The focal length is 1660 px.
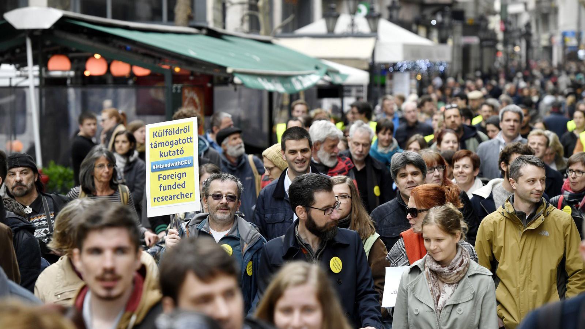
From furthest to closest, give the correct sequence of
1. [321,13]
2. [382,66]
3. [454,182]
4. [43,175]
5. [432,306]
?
[321,13] > [382,66] > [43,175] > [454,182] > [432,306]

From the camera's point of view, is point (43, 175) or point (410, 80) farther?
point (410, 80)

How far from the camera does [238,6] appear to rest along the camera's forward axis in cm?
5575

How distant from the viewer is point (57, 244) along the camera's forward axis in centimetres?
960

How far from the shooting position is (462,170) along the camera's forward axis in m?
16.6

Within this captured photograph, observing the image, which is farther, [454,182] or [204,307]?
[454,182]

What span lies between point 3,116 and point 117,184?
11.7m

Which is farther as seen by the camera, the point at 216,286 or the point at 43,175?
the point at 43,175

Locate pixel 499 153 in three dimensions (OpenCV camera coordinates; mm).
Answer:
(2467, -133, 19844)

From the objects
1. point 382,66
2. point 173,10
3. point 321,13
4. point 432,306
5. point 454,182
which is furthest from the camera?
point 321,13

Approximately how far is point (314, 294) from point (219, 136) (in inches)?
523

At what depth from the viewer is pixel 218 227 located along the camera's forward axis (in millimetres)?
11984

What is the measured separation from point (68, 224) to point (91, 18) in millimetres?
17260

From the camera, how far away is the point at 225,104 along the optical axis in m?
32.3

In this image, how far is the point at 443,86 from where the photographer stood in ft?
236

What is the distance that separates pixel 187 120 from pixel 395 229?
1900mm

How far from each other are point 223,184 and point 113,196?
4300 mm

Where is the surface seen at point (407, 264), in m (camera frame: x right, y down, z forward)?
(0.81, 0.70, 11.73)

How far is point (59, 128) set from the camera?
2797 cm

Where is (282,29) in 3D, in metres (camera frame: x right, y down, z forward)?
(-0.40, -5.55, 68.56)

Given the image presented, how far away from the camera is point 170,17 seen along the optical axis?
50.6m

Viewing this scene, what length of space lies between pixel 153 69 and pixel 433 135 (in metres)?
4.76

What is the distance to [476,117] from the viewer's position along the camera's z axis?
31.0 m
